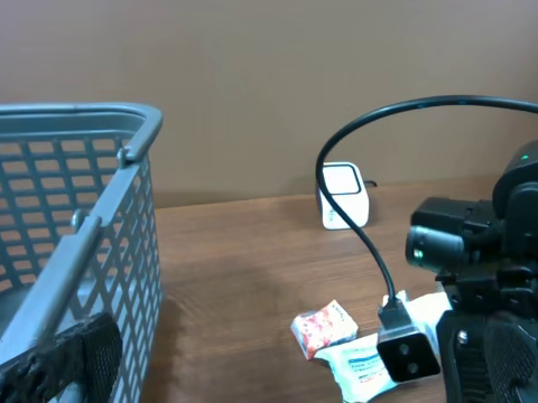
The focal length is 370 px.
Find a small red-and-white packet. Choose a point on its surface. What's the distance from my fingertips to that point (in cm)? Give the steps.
Where the fingertips would meet: at (303, 330), depth ≈ 9.5 cm
Small red-and-white packet: at (324, 328), depth ≈ 45.5 cm
Ahead = object depth - fingertip depth = 45.5 - 9.5 = 36.0 cm
Right of the fingertips ≈ 2.3 cm
Down from the fingertips ≈ 12.4 cm
Distance = sqrt(ahead^2 + right^2 + down^2) = sqrt(36.0^2 + 2.3^2 + 12.4^2) = 38.1 cm
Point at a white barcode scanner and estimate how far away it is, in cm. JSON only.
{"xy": [342, 174], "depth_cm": 71.7}
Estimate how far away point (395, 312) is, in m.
0.297
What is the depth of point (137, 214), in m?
0.343
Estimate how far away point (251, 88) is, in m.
0.673
